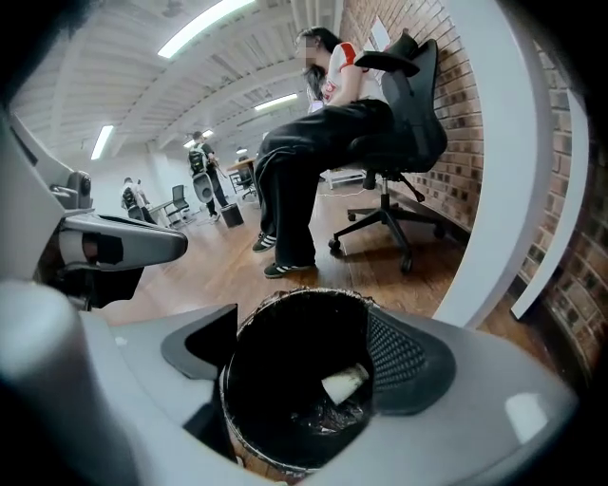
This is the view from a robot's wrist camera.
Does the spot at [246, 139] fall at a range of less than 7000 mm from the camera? yes
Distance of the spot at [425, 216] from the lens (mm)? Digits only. 639
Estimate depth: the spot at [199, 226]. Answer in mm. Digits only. 2236
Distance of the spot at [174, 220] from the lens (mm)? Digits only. 3016
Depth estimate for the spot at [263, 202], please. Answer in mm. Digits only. 581
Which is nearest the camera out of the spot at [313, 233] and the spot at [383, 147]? spot at [383, 147]
